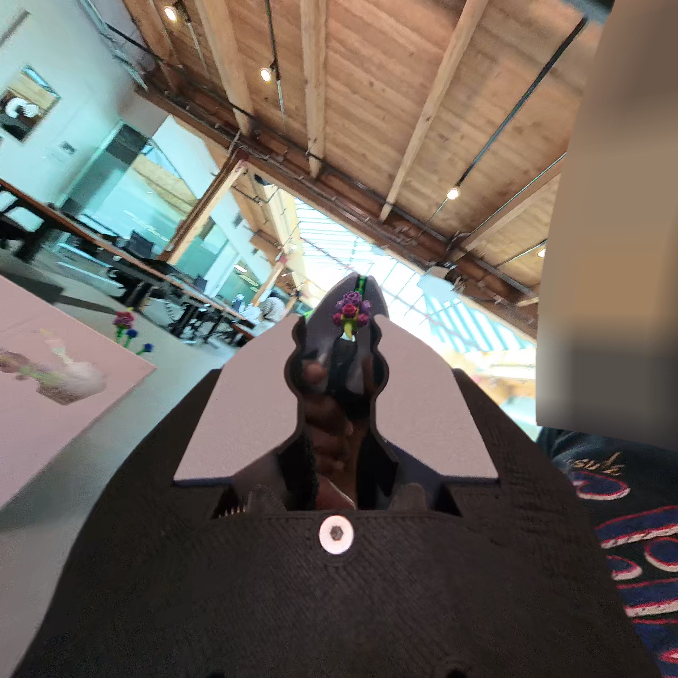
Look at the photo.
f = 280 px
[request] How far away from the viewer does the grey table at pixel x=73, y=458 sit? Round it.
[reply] I'd estimate 19 cm.
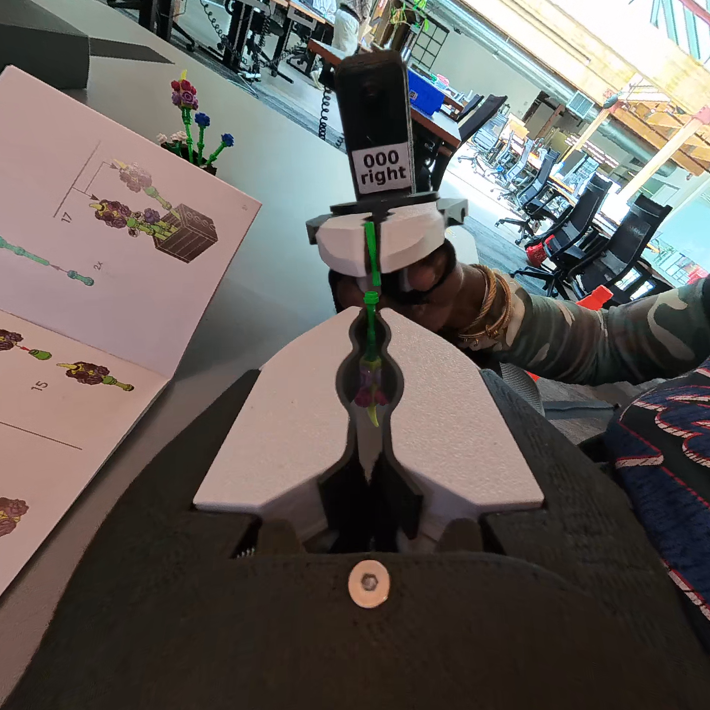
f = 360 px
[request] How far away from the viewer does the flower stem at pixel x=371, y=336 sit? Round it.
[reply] I'd estimate 13 cm.
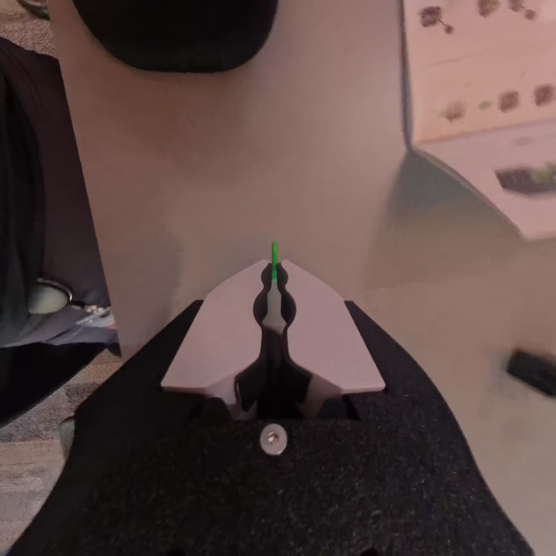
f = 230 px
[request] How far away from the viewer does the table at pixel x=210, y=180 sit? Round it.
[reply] I'd estimate 17 cm.
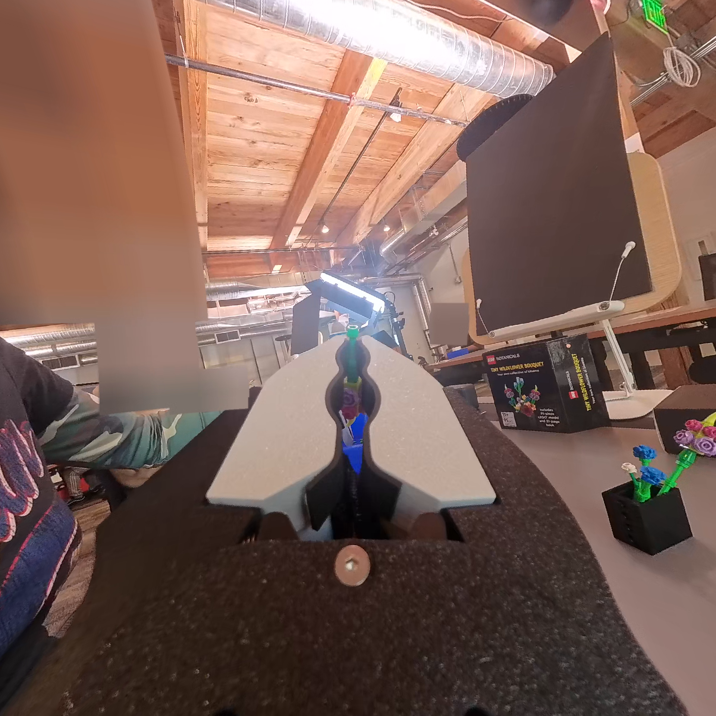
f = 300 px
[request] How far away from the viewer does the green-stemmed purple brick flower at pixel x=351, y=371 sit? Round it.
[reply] I'd estimate 12 cm.
